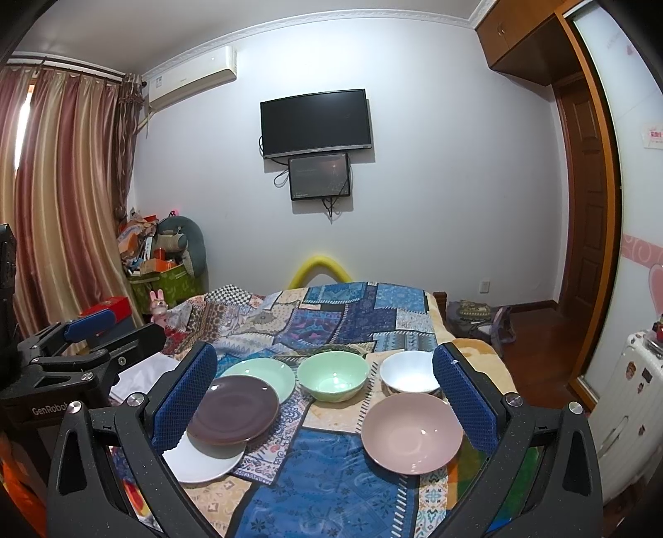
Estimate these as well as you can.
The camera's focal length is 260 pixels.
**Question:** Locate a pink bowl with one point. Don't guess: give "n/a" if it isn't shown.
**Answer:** (411, 433)

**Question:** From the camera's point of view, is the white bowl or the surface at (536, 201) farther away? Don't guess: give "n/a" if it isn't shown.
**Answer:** I'd go with the surface at (536, 201).

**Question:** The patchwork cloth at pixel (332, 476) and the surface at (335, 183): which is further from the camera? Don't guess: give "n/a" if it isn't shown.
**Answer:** The surface at (335, 183) is the more distant one.

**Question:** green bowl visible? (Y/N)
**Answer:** Y

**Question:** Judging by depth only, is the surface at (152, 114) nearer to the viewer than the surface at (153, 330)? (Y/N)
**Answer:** N

